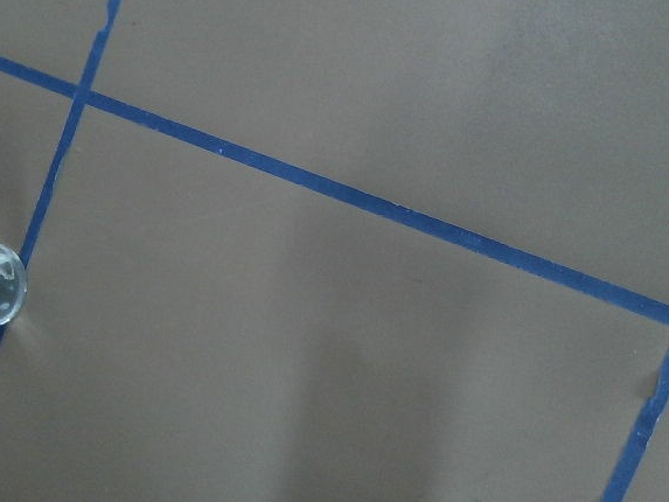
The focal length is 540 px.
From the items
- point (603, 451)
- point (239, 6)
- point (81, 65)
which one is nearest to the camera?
point (603, 451)

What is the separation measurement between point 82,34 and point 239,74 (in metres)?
0.12

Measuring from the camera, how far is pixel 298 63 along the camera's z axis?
0.34 metres

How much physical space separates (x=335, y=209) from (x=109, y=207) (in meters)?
0.16

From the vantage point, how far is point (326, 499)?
1.087 feet

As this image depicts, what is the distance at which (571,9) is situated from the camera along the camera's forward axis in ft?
1.00

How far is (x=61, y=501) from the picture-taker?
0.37 m

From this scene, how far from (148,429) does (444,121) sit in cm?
27.3

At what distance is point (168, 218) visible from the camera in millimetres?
355

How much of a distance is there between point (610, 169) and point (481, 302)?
0.331ft

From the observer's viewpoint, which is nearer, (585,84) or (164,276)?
(585,84)

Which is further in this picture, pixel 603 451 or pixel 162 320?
pixel 162 320

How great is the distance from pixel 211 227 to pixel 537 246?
0.653 ft

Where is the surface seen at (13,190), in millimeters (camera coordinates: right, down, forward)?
(-230, -43, 381)

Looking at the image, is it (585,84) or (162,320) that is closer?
(585,84)

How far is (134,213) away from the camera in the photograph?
36.0 cm

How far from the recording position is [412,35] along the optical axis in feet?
1.06

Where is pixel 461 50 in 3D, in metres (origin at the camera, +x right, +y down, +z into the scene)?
(0.074, -0.117, 0.318)

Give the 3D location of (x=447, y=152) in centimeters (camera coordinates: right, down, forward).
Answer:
(6.6, -5.8, 31.9)

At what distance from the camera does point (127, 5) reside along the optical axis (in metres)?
0.36

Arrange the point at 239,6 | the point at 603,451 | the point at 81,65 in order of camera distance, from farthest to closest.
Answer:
the point at 81,65
the point at 239,6
the point at 603,451

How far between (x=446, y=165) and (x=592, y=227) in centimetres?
8.7

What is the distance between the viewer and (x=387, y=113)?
1.071 ft
